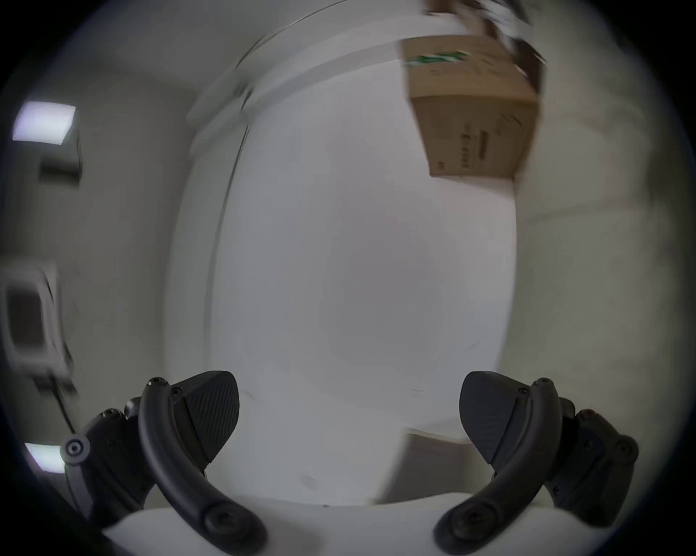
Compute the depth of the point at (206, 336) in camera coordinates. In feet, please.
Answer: 6.5 ft
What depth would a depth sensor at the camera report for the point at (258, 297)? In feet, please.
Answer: 5.2 ft
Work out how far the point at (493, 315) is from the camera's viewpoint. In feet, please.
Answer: 2.9 ft
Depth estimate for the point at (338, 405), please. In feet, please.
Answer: 4.0 ft
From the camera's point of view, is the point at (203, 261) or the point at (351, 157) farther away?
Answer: The point at (203, 261)
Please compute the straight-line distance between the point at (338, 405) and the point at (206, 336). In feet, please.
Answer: 5.8 ft
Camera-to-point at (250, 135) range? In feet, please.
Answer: 6.1 ft
